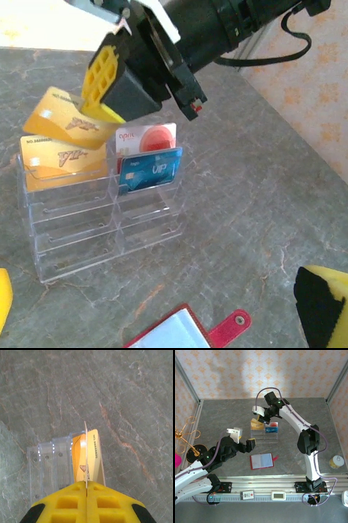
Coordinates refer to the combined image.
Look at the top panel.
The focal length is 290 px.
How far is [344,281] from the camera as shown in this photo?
3.23 inches

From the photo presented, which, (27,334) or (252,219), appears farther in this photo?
(252,219)

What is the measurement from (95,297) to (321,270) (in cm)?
28.2

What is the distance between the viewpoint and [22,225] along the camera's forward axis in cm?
32.8

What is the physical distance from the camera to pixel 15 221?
32.9 centimetres

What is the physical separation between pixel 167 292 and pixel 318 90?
0.644 m

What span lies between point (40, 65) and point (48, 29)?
8.3 cm

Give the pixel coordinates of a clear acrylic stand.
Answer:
(85, 233)

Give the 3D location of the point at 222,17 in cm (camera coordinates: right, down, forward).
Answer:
(3.5, -11.2, 20.8)

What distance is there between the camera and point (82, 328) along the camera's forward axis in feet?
0.946

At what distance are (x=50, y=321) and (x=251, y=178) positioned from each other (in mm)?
413

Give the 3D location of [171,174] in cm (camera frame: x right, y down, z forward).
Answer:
(-0.5, 0.0, 38.9)

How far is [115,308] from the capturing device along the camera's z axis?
31.5 centimetres

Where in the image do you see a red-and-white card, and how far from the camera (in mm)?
[147, 136], 357 mm

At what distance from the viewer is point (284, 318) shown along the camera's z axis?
0.394m

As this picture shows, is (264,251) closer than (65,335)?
No

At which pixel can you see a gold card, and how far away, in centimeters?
[66, 123], 26.0 centimeters

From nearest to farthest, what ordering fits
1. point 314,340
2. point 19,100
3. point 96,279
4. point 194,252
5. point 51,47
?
point 314,340 < point 96,279 < point 194,252 < point 19,100 < point 51,47

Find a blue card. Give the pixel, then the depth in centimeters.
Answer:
(151, 171), 36.3 centimeters

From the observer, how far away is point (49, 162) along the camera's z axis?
11.42 inches

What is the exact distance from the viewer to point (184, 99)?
22.3cm
